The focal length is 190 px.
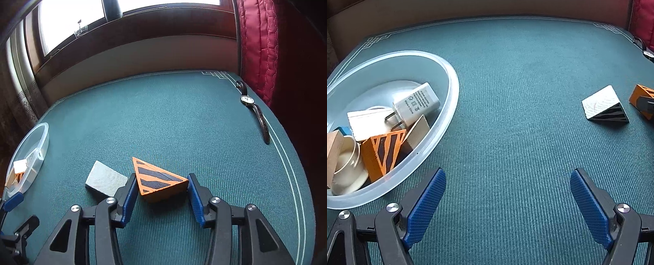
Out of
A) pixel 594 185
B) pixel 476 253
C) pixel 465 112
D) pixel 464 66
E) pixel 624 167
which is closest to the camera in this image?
pixel 594 185

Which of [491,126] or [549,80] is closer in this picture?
[491,126]

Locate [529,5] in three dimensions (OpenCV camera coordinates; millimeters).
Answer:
(101, -352, 420)

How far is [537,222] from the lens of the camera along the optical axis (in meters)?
0.121

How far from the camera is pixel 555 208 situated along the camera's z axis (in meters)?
0.126

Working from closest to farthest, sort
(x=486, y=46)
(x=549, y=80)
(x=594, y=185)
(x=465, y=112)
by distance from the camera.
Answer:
(x=594, y=185) → (x=465, y=112) → (x=549, y=80) → (x=486, y=46)

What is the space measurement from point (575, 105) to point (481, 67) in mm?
134

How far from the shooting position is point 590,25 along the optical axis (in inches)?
14.67

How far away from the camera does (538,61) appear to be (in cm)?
25.4

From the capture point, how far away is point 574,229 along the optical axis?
0.374 ft

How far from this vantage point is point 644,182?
125 millimetres

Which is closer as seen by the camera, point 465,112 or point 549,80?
point 465,112

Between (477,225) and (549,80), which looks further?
(549,80)

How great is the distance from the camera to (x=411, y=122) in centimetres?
16.6

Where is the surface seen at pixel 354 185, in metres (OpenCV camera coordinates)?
(-0.123, 0.050, 0.131)

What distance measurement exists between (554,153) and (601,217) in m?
0.094

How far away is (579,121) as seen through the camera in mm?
179

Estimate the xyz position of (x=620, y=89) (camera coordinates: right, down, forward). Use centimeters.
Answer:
(18.2, -5.8, 20.9)

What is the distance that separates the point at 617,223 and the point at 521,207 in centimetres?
7.8

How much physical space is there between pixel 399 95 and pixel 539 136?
18.0 cm

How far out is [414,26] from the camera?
0.397 meters

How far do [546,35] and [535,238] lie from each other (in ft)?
1.117

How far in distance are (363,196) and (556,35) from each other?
1.286 ft
